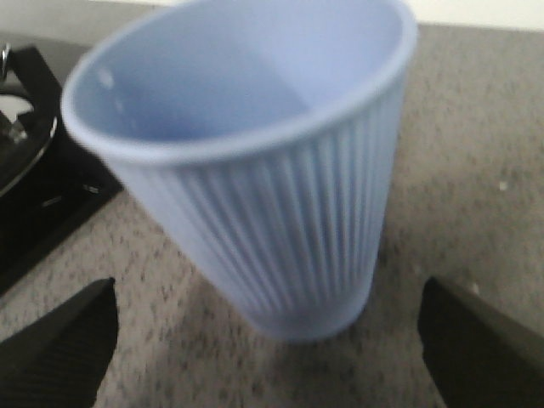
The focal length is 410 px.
Prompt: is point (x=331, y=121) closer than 100 millimetres to the camera
Response: yes

Prompt: Work out whether point (x=528, y=212) or point (x=451, y=135) is the more distant one.
Response: point (x=451, y=135)

Prompt: Point (x=28, y=328) or point (x=381, y=204): which one is nearer the camera?
Response: point (x=28, y=328)

